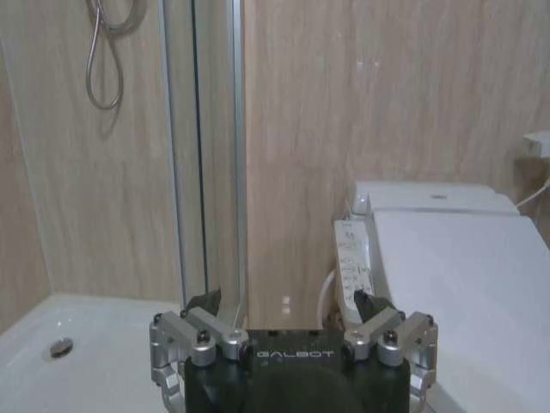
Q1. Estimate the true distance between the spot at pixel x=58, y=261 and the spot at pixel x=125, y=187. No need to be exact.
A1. Around 0.41 metres, point to point.

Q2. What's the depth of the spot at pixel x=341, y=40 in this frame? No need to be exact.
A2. It's 0.92 metres away.

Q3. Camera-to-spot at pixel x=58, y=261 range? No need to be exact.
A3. Looks like 1.20 metres.

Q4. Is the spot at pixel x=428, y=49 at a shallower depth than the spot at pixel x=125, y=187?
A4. yes

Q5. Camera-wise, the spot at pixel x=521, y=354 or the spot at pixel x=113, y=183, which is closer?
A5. The spot at pixel x=521, y=354, by the look of it.

